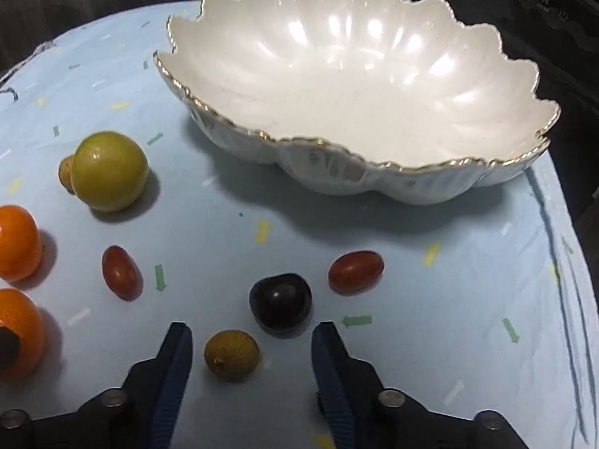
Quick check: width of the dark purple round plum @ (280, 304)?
about 3 centimeters

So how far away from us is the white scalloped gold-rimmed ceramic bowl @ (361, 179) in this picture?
about 15 centimeters

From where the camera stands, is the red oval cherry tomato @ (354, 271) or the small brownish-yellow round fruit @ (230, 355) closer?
the small brownish-yellow round fruit

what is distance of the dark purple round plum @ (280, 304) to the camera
about 15 centimeters

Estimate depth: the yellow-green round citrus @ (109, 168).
about 18 centimeters

